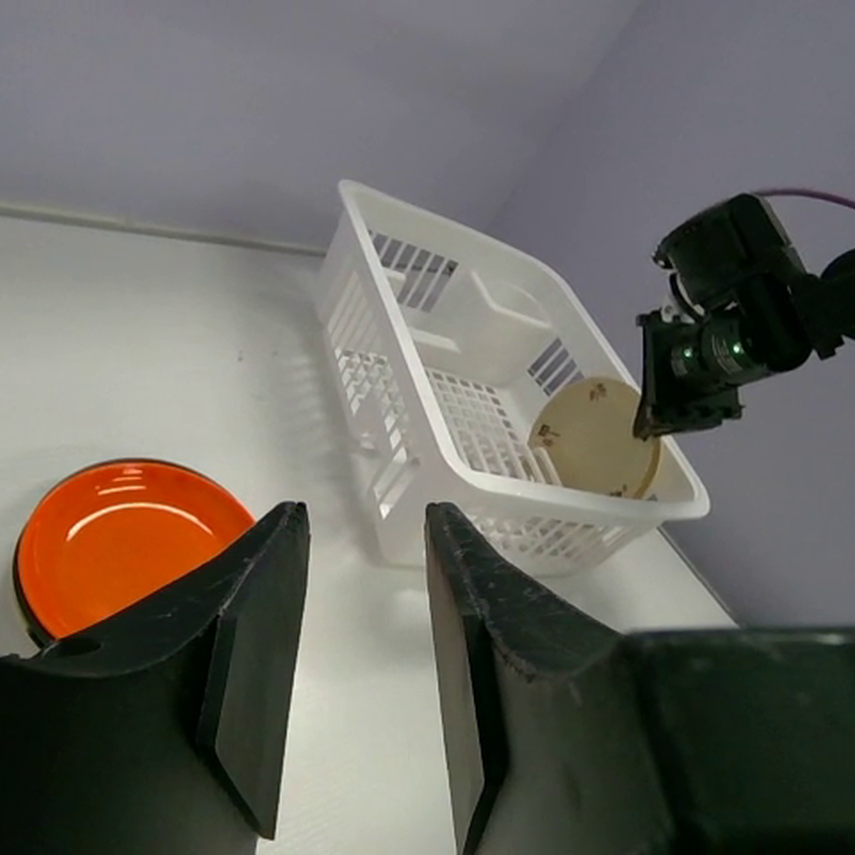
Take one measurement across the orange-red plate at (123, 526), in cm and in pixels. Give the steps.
True size: about 14.2 cm
Edge pixels: (16, 587), (209, 480)
Size in pixels = sqrt((209 - 16)^2 + (587 - 480)^2) = 221 px
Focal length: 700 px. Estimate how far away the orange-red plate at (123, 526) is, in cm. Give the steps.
Distance from the camera = focal length * true size / size in pixels = 700 * 14.2 / 221 = 45.0 cm
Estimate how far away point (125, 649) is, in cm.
7.1
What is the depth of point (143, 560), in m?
0.454
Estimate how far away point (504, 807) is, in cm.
6.8
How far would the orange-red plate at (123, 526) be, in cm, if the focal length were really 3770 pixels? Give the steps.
Distance from the camera = focal length * true size / size in pixels = 3770 * 14.2 / 221 = 242.2 cm
